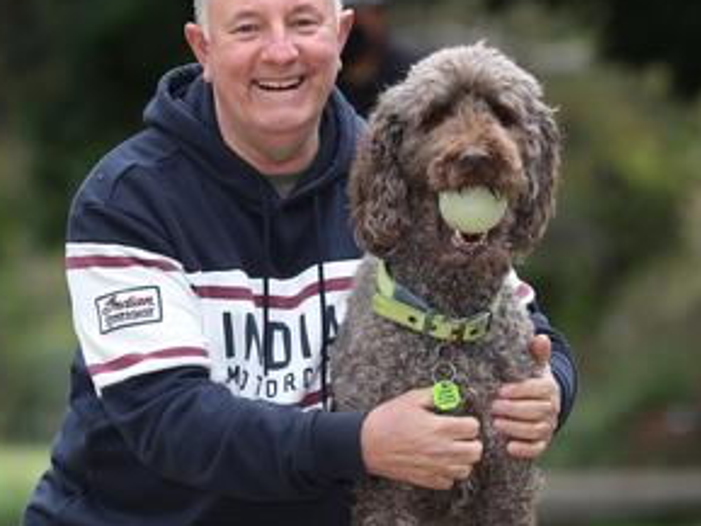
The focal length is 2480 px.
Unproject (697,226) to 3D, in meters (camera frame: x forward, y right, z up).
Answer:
(38.17, 5.34, 0.56)

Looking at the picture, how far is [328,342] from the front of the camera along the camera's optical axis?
4.89 meters

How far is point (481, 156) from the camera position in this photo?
167 inches

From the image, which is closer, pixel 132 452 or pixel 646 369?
pixel 132 452

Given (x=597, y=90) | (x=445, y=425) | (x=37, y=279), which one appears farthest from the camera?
(x=37, y=279)

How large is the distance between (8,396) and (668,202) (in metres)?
22.3

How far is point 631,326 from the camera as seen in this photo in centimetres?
3786

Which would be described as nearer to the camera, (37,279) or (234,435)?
(234,435)

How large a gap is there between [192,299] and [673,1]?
12521 mm

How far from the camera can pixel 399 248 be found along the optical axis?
14.8 feet

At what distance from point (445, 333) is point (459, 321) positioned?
35 millimetres

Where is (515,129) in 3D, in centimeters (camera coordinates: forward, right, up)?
(439, 29, 24)

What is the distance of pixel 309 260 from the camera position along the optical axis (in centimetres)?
496

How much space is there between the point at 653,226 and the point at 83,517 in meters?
30.9

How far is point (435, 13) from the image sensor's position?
28.9 metres

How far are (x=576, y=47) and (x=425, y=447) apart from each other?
29.4 metres

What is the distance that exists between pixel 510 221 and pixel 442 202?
14 centimetres

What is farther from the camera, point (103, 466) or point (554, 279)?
point (554, 279)

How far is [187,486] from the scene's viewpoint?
481 centimetres

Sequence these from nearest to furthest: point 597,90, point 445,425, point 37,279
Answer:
1. point 445,425
2. point 597,90
3. point 37,279

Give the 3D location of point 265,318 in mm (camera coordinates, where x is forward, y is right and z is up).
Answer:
(4887, -167, -110)

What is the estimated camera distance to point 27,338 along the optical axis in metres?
53.2

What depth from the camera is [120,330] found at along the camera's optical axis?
15.4 ft
